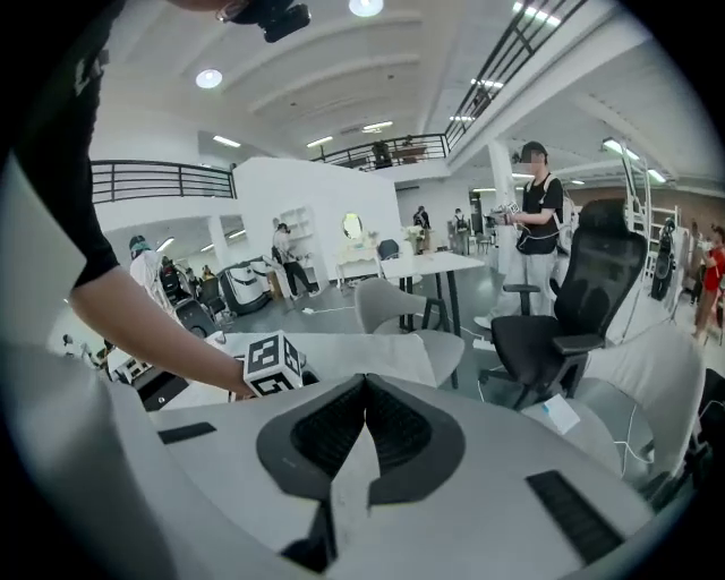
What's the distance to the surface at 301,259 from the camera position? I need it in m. 3.545 metres
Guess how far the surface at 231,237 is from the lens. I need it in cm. 523.8 centimetres
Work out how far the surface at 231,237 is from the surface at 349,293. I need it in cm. 545.9 centimetres
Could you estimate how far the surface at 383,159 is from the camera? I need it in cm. 447.5 centimetres
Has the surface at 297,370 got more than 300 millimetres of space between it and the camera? nope
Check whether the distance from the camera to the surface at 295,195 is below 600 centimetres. yep
